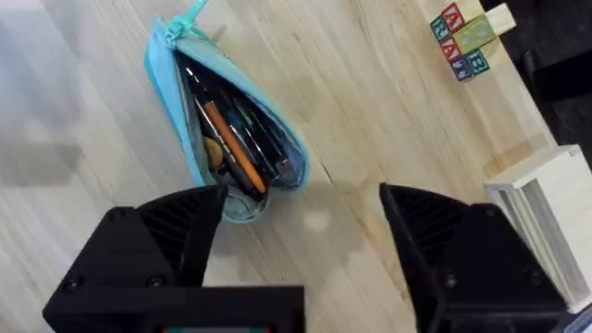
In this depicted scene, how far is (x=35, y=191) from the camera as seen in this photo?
1.203 feet

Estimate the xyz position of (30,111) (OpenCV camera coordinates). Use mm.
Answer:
(-294, -55, 370)

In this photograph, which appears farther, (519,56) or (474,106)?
(519,56)

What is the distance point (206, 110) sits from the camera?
1.175 ft

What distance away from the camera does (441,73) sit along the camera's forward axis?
460 millimetres

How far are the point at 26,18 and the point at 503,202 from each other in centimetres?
61.5

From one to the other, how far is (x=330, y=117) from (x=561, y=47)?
5.695ft

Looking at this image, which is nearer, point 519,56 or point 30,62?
point 30,62

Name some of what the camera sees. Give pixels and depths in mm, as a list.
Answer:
- white box (536, 203): 426 mm
- orange pen (234, 147): 363 mm

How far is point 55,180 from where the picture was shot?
0.37 metres

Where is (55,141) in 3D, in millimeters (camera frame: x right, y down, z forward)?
(-270, -22, 372)

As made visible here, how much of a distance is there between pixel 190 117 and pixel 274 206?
154 mm

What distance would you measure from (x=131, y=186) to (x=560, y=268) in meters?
0.54

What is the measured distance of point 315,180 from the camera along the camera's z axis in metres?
0.42

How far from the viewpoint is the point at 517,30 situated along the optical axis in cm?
156.4

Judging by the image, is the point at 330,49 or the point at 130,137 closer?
the point at 130,137

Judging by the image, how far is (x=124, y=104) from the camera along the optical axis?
0.39m

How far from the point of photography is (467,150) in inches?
18.15
